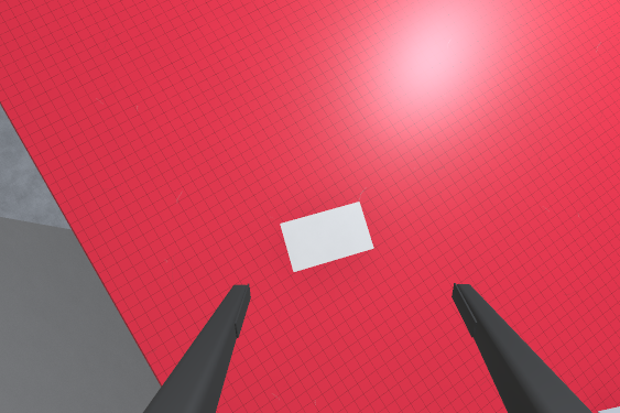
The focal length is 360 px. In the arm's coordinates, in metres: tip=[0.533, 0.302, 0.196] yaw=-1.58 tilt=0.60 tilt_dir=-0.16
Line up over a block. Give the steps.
Block: at (326, 236)
Where the gripper would land if lowered straight down: (324, 280)
Error right in the image: about 0.000 m
Error up in the image: about 0.035 m
Image right, in the arm's axes = (cos(yaw), sin(yaw)) = (cos(-1.58), sin(-1.58)) = (-0.009, -1.000)
Image up, in the arm's axes = (-sin(yaw), cos(yaw)) = (1.000, -0.009)
Move = error right * image right + error up * image up = 0.000 * (-0.009, -1.000) + 0.035 * (1.000, -0.009) = (0.035, 0.000) m
Target = tip + move = (0.533, 0.302) + (0.035, 0.000) = (0.568, 0.302) m
Length of the move = sqrt(0.035^2 + 0.000^2) = 0.035 m
Already lined up (within 0.02 m)? 0.035 >= 0.02, so no
